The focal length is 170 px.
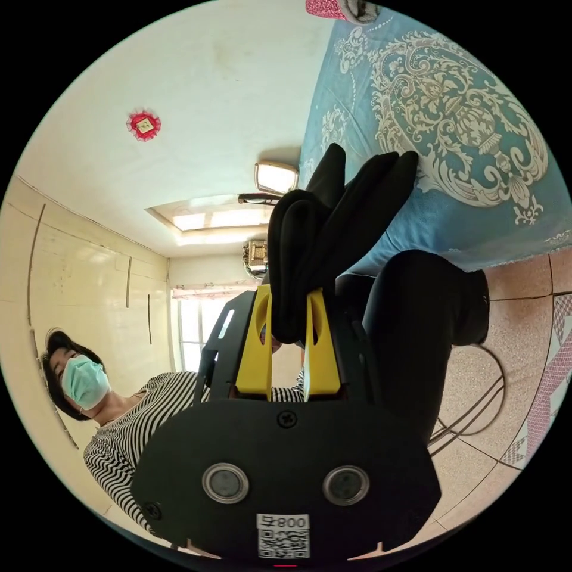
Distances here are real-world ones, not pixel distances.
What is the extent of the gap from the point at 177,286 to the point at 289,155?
391.3 cm

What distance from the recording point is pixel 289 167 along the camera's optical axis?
1213 mm

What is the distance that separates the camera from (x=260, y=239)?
3.104 metres

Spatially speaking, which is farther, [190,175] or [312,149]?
[190,175]

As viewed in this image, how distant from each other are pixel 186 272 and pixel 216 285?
927 millimetres

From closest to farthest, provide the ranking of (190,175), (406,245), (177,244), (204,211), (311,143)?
(406,245) < (311,143) < (190,175) < (204,211) < (177,244)

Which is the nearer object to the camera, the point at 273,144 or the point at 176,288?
the point at 273,144

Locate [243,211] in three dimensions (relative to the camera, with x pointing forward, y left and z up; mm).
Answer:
(2245, 652, 1158)

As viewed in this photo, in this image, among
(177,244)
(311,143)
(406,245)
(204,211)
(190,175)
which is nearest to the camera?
(406,245)

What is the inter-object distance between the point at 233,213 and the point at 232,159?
117.6cm

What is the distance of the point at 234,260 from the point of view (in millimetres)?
3881

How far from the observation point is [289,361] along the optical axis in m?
3.731

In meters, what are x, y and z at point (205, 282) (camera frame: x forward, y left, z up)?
(3.787, 2.030, 0.203)

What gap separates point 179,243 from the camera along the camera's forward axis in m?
2.902

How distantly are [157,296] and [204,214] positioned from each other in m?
2.443

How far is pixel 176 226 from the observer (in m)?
2.407

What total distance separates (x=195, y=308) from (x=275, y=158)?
394.8 centimetres

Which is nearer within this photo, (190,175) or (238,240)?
(190,175)

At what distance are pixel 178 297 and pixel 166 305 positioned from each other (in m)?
0.391

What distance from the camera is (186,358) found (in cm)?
388.8

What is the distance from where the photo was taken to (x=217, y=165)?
3.891 feet

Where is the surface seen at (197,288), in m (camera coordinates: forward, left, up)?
(3.736, 2.220, 0.058)

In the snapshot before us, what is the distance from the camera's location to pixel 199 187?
1.461 metres
